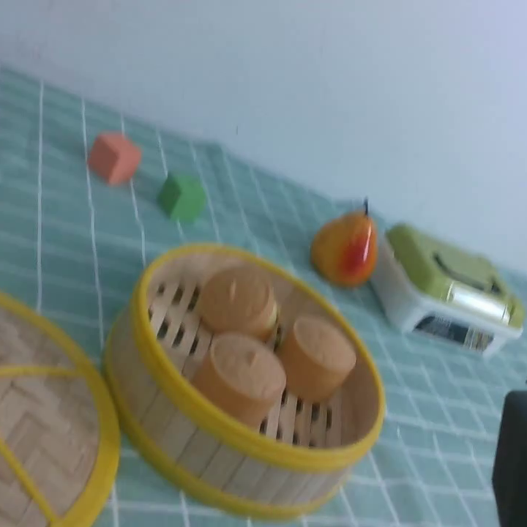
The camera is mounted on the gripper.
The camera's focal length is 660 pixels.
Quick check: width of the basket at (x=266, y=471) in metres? roughly 0.195 m
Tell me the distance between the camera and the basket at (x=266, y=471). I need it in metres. roughly 0.433 m
